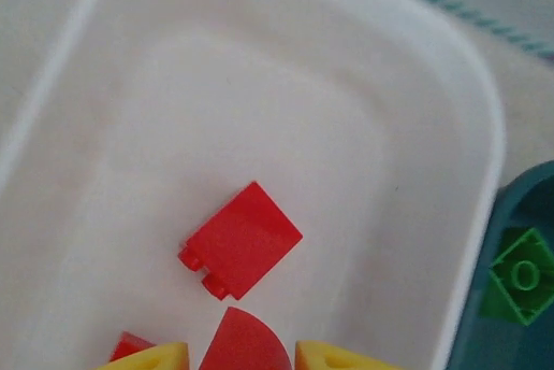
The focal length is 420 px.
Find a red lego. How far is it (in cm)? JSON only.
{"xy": [249, 235], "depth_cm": 17.3}
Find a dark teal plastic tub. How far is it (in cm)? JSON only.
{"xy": [530, 368], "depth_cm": 23.4}
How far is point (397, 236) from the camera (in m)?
0.20
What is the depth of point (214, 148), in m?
0.20
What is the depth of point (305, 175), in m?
0.21
